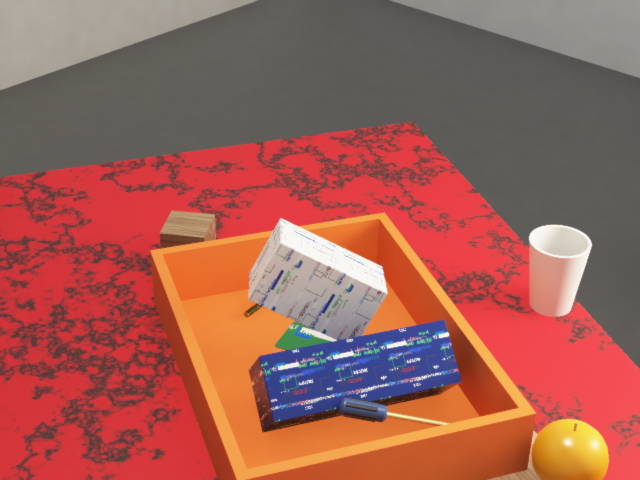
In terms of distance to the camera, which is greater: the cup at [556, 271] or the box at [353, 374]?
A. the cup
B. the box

A

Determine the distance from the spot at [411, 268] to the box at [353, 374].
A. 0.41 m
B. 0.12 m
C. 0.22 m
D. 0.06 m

C

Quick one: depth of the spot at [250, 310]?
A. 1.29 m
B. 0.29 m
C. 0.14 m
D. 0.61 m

A

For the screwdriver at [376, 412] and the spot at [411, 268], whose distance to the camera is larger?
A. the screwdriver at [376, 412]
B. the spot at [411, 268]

B

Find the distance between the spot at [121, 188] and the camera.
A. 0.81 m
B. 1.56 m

B

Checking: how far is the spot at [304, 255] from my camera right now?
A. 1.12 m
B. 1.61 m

A

